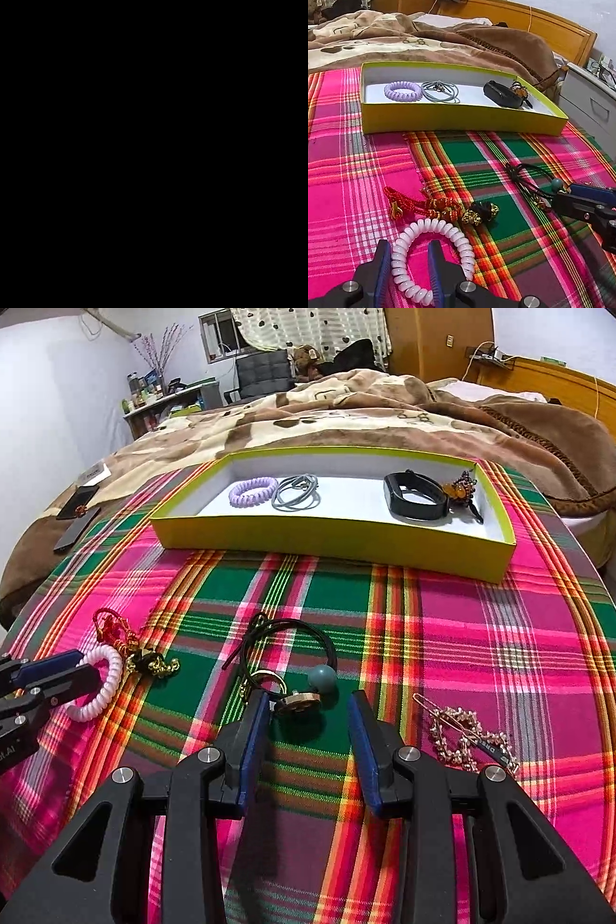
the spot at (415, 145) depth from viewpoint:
19.7 centimetres
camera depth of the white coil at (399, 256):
10.7 centimetres
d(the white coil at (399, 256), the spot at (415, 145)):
11.2 centimetres
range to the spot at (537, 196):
18.7 centimetres
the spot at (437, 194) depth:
15.8 centimetres
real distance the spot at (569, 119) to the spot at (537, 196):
27.1 centimetres
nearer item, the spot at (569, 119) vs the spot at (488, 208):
the spot at (488, 208)
